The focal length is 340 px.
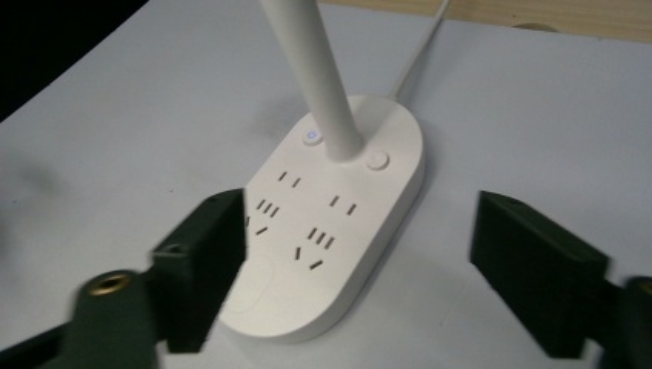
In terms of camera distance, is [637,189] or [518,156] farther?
[518,156]

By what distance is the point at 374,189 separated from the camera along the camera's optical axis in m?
0.201

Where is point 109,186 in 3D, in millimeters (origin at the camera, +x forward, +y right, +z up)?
(324, -210, -3)

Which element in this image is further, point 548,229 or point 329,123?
point 329,123

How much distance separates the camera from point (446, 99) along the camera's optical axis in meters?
0.259

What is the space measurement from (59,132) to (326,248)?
0.404m

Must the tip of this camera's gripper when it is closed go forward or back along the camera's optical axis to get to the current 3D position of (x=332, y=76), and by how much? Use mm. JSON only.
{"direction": "forward", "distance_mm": 55}

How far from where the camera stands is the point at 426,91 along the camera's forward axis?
0.883ft

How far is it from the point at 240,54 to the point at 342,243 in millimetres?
281

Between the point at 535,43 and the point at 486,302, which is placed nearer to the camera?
the point at 486,302

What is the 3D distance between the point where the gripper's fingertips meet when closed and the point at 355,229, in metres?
0.081

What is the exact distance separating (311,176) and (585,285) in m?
0.168

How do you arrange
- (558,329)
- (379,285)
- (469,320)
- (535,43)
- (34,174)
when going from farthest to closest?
1. (34,174)
2. (535,43)
3. (379,285)
4. (469,320)
5. (558,329)

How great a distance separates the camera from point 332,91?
0.567 feet

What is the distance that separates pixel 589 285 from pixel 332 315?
0.456ft

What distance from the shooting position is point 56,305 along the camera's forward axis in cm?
26.7

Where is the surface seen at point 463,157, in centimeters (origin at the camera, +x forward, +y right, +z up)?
(22.9, 9.5, 1.8)

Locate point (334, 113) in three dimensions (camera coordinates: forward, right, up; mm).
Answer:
(184, 5, 39)

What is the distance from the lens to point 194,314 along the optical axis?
6.7cm

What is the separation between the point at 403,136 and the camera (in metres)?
0.216

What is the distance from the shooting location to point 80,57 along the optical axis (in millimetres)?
549

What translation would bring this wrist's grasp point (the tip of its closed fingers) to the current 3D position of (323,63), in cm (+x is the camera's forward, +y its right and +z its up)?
(4.6, -1.0, 6.4)

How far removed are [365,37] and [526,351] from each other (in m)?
0.286

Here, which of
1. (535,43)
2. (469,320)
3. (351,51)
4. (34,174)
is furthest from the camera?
(34,174)

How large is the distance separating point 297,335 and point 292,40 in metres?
0.148

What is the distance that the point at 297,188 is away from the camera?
21.7 cm

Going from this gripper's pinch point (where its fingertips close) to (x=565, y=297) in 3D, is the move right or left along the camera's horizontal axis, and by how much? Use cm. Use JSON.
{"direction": "right", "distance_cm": 3.9}
